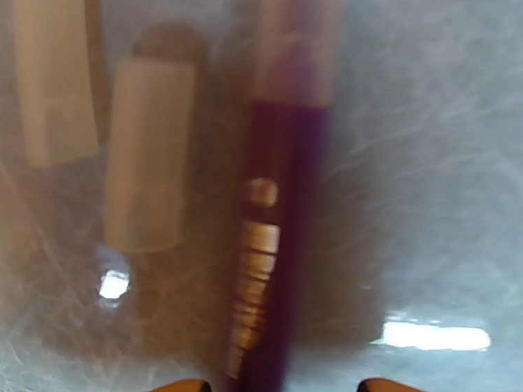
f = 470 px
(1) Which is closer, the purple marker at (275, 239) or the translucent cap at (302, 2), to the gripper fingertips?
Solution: purple marker
